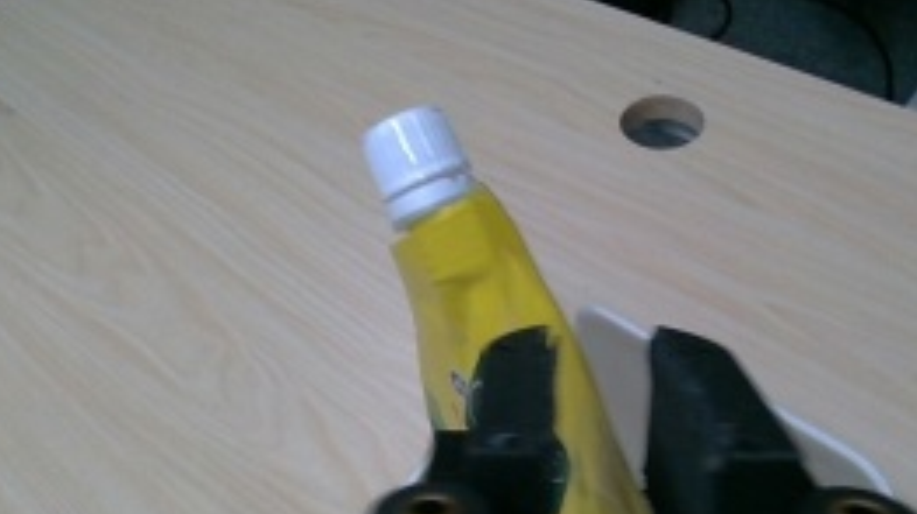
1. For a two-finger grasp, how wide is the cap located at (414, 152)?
1.9 cm
